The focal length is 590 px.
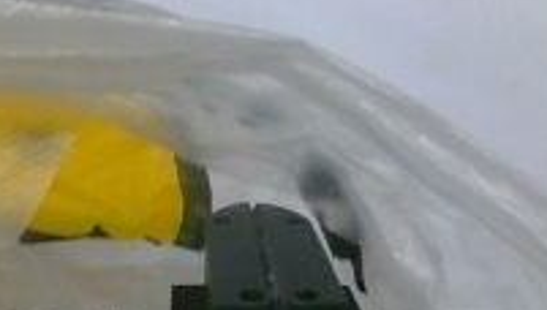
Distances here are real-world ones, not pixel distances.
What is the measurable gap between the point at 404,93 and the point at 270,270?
105 millimetres

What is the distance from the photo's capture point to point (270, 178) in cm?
16.9

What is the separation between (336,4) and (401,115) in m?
0.064

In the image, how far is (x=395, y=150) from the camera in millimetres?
171

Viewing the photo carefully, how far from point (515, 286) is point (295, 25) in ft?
0.375

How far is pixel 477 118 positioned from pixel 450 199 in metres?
0.032

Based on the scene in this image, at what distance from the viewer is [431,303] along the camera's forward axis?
0.147 m

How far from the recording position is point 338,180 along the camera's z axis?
0.167 metres

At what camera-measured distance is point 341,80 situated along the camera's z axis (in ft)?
0.580

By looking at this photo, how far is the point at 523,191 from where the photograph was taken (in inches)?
6.42

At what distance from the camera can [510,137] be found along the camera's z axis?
0.594ft

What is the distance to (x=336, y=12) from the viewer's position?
21.8 cm

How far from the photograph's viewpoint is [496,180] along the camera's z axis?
16.6 cm

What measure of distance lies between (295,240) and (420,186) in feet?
0.253

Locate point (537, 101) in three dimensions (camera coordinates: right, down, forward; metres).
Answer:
(0.077, -0.015, 0.188)

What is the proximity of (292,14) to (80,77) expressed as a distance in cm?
8.4

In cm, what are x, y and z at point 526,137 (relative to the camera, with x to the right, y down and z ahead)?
(7.2, -0.4, 18.1)

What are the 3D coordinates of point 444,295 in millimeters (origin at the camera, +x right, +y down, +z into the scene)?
(41, 35, 148)
